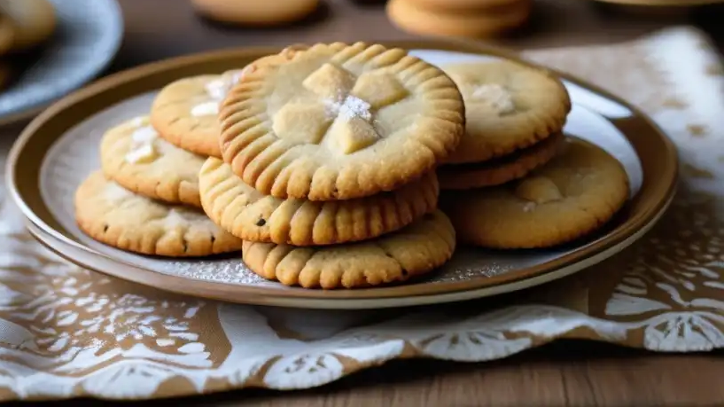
Prompt: How far from the camera would you say the scalloped edge cookie at (355, 159) is?
a. 22.3 inches
b. 31.8 inches
c. 15.6 inches
d. 45.5 inches
Response: a.

Prompt: camera to the gold-rimmed plate at (229, 279) distance pls
a. 230.9 inches
b. 106.9 inches
c. 22.9 inches
d. 49.4 inches
Response: c.

Prompt: Depth reading at the surface at (398, 277)?
a. 22.3 inches
b. 32.2 inches
c. 46.5 inches
d. 15.4 inches
Response: a.

Prompt: Let me check the distance from the gold-rimmed plate at (229, 279) to the surface at (491, 240).
a. 3.2 inches
b. 1.7 inches
Response: a.

Prompt: How much distance separates the camera from the surface at (212, 216)?
a. 111.9 inches
b. 65.8 inches
c. 22.7 inches
d. 38.7 inches
Response: c.

Prompt: The surface at (492, 233) closer than 10 inches to the lens?
a. Yes
b. No
Response: b.

